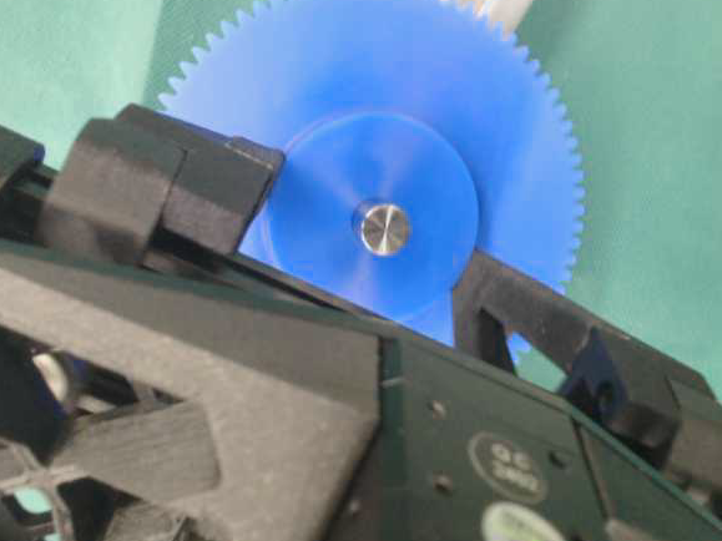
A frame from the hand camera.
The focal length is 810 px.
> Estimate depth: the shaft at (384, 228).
The camera is 15.7cm from the shaft at (384, 228).
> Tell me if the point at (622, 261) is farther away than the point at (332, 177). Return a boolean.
True
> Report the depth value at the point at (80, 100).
Estimated at 25.2cm.
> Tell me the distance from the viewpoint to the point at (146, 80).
It's about 24.8cm away.
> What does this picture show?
A blue toothed gear with a shiny metal pin at its center lies on a green surface, partly covered by the dark parts of a gripper.
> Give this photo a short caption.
Blue gear beside a black gripper
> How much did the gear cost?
Can't tell from the photo.
